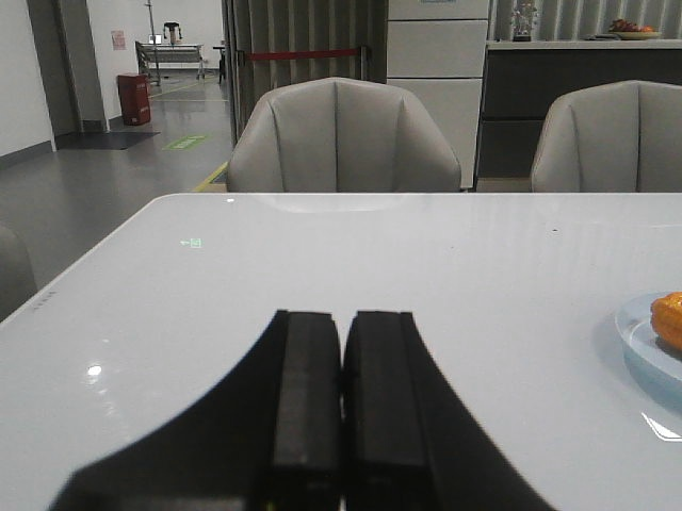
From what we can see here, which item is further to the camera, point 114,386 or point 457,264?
point 457,264

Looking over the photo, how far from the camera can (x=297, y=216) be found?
797 millimetres

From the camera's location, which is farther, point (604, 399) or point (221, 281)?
point (221, 281)

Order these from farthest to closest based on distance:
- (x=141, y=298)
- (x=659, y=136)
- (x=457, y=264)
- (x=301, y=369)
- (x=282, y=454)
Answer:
(x=659, y=136), (x=457, y=264), (x=141, y=298), (x=301, y=369), (x=282, y=454)

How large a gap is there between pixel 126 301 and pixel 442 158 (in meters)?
0.727

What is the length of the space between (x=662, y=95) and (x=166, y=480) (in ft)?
4.048

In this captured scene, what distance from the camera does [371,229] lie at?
745 mm

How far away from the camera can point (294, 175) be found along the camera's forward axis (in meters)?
1.153

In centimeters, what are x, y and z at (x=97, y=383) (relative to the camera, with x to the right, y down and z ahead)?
(-19.6, 12.2, 42.2)

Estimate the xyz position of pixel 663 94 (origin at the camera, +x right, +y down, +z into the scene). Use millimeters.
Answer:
(645, -277, 1058)

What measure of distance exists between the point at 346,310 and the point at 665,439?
282mm

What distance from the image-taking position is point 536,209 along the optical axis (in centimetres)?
81.6

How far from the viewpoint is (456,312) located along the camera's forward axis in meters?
0.523

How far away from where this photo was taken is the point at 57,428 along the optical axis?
1.228 feet

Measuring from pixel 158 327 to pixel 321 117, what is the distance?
765 millimetres

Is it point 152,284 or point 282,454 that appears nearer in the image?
point 282,454

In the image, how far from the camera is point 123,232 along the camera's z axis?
2.422 feet

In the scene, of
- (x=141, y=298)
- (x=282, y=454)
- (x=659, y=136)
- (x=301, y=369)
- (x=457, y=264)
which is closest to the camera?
(x=282, y=454)

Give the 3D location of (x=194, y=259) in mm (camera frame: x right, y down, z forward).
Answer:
(-184, 34, 651)

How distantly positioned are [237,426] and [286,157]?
1090mm

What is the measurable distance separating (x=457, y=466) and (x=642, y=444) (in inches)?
14.12

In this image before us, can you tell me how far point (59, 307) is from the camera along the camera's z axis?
1.772 ft

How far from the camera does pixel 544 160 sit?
3.281 feet
